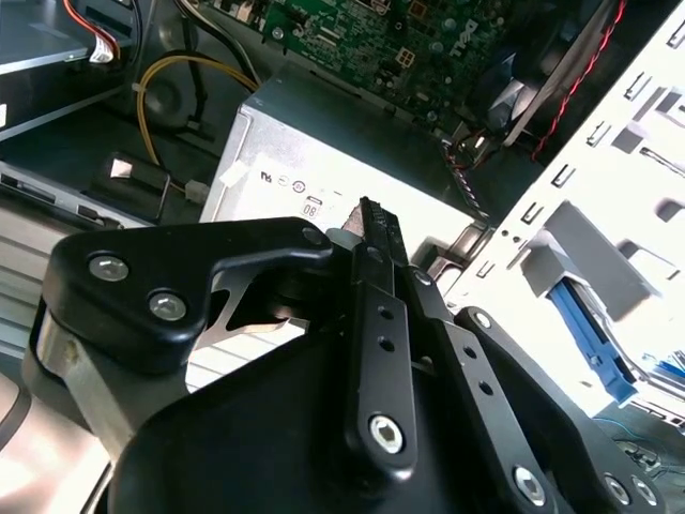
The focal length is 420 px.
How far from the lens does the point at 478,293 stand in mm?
232

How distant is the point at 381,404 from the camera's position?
6.7 centimetres

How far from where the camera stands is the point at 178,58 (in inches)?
11.29

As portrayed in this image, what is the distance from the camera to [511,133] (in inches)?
7.72

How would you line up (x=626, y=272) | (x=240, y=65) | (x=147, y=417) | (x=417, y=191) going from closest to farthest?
1. (x=147, y=417)
2. (x=417, y=191)
3. (x=626, y=272)
4. (x=240, y=65)

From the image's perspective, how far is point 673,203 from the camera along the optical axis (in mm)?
371

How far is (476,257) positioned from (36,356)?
191mm

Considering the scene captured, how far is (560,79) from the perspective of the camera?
0.599 feet

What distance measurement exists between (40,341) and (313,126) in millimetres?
165

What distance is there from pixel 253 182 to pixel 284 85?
8.1cm

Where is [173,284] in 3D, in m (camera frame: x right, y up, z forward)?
(-0.030, -0.005, 0.077)

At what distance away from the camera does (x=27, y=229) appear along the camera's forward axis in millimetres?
222

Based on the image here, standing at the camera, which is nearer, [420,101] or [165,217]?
[165,217]

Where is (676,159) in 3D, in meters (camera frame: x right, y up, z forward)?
(0.276, 0.078, 0.344)

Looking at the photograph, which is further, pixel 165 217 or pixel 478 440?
pixel 165 217

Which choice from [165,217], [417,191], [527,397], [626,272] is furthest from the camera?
[626,272]

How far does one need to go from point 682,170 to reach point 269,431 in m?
0.418

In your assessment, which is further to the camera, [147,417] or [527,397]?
[527,397]

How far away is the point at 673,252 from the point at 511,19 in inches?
10.85

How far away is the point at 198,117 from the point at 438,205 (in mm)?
229

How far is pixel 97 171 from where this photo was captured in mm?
222

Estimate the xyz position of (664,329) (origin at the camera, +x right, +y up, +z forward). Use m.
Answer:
(0.353, -0.082, 0.458)

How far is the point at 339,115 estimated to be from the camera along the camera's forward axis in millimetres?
264
